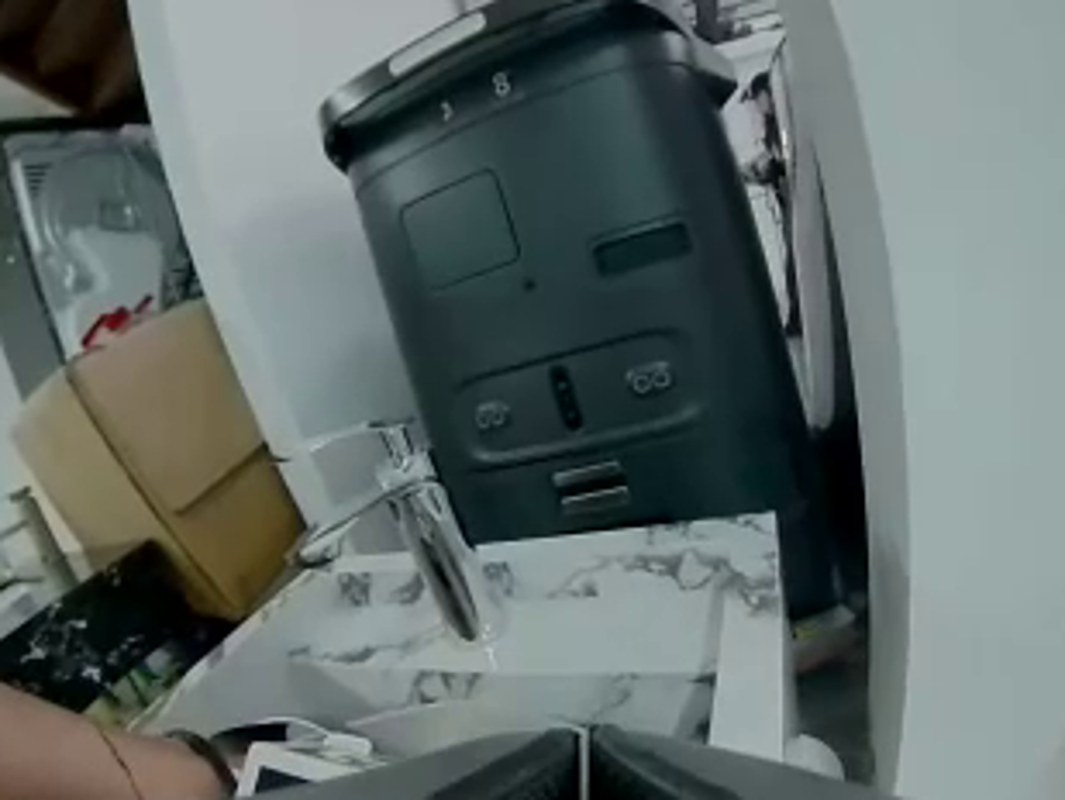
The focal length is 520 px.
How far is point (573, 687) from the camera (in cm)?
32.5
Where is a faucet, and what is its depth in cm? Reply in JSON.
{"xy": [415, 498], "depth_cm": 33.7}
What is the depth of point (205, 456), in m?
0.710
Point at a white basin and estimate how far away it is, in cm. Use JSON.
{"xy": [646, 629], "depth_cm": 34.1}
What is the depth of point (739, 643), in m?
0.247
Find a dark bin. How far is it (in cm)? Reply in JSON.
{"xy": [560, 229], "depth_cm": 61.2}
